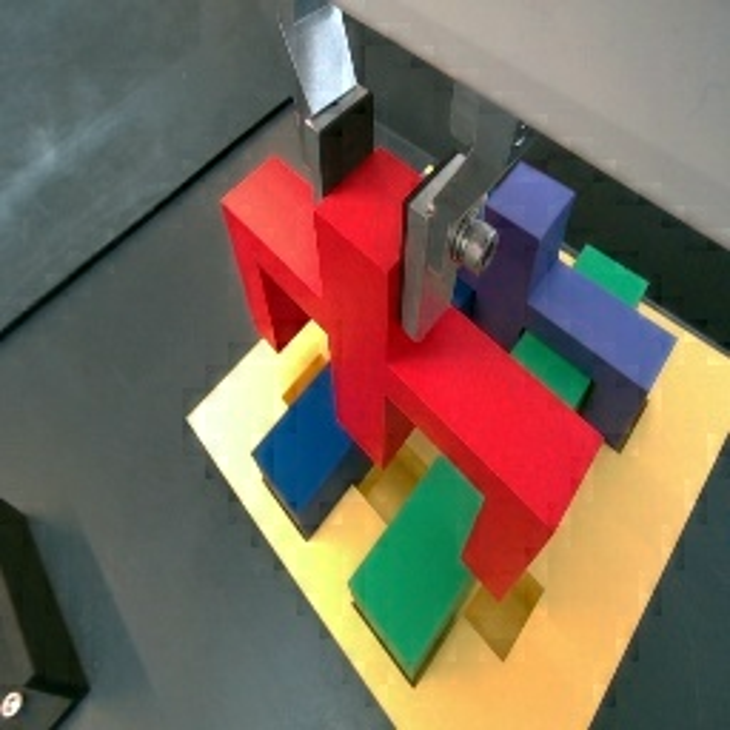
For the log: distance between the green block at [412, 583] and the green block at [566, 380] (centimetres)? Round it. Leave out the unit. 11
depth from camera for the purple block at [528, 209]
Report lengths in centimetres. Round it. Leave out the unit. 21
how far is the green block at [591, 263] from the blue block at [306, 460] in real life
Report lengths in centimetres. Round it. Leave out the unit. 18
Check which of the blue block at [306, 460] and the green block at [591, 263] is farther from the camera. green block
